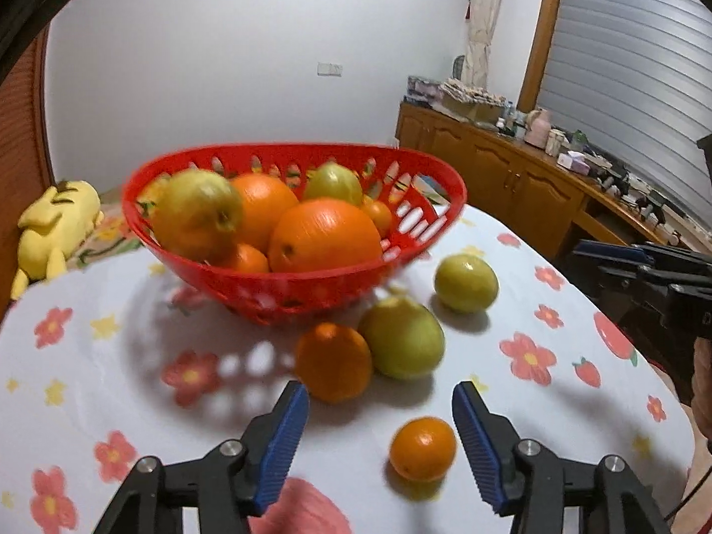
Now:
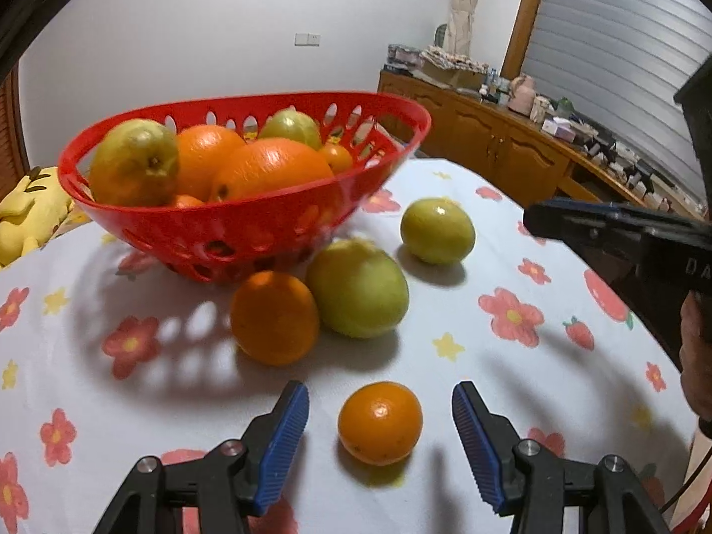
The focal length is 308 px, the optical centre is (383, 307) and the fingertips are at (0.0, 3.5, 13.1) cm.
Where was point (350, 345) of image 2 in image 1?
[395, 386]
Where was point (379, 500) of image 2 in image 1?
[420, 512]
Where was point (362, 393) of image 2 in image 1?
[410, 426]
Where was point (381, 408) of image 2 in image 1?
[427, 437]
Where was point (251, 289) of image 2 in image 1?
[318, 340]
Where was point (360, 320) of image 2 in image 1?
[406, 366]
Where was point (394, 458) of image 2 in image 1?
[434, 477]
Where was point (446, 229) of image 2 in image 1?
[474, 283]
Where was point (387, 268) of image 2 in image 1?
[430, 323]
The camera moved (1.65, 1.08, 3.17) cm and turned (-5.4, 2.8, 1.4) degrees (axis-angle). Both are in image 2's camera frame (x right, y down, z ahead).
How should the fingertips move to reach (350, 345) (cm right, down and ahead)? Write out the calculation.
Match in image 1: (395, 386)
Lens distortion: small
Without the rotation = (395, 386) rotated by (5.4, -2.8, -1.4) degrees = (381, 356)
Shift in x = 381 - 350 = 31 px
Pixels from centre = 381 - 383 = -2 px
Depth = (focal length × move right - pixels from centre × move ahead) / shift = (308 × 1.65 - (-2) × 3.17) / 31 = (508.2 - (-6.34)) / 31 = 514.54 / 31 = 16.6 cm
Right of the camera = (x - centre x) × depth / focal length = (350 - 383) × 16.6 / 308 = -1.8 cm
Down from the camera = (y - centre y) × depth / focal length = (345 - 307) × 16.6 / 308 = 2.0 cm
Offset = (right, down, depth) - fingertips = (-1.8, 2.0, 16.6) - (0.0, 3.5, 13.1) = (-1.8, -1.5, 3.5) cm
Is that point where the fingertips would close? no
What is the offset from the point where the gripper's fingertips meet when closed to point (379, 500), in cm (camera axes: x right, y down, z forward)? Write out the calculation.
Match in image 1: (420, 512)
Lens distortion: too large to triangulate
Estimated depth ≈ 11.6 cm
Right of the camera ≈ -0.2 cm
Down from the camera ≈ 8.5 cm
Offset = (right, down, depth) - fingertips = (-0.2, 8.5, 11.6) - (0.0, 3.5, 13.1) = (-0.2, 5.0, -1.5) cm
Is that point where the fingertips would close? no
